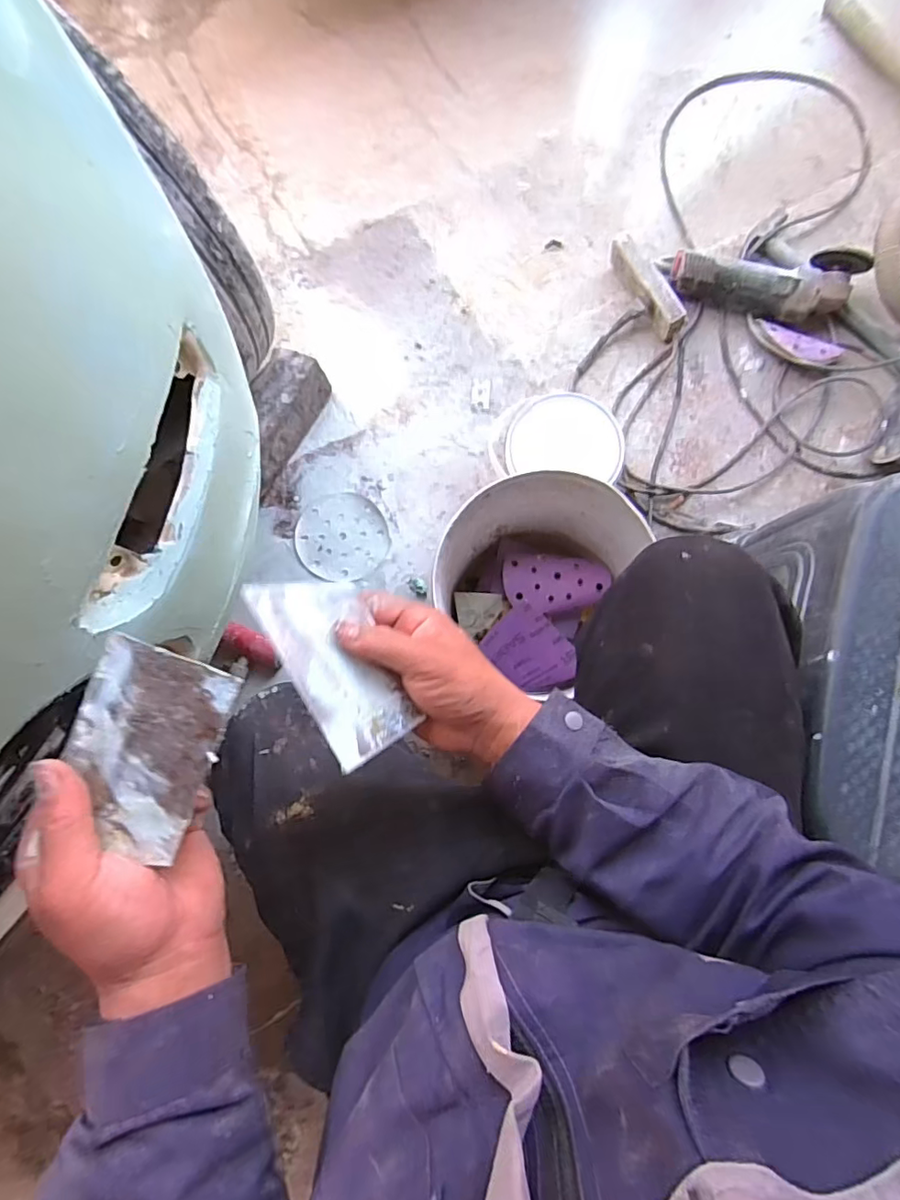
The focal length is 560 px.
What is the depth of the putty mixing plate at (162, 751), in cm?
31.6
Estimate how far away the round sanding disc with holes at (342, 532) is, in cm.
87.0
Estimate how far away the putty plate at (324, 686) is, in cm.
37.7
